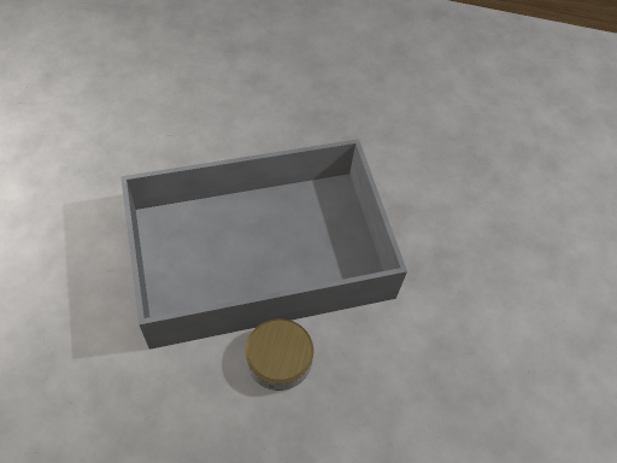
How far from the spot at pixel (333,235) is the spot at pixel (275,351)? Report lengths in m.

0.203 m.

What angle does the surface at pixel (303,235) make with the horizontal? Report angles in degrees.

0°.

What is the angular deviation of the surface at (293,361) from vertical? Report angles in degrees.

90°.

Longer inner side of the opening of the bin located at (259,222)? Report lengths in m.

0.319 m.

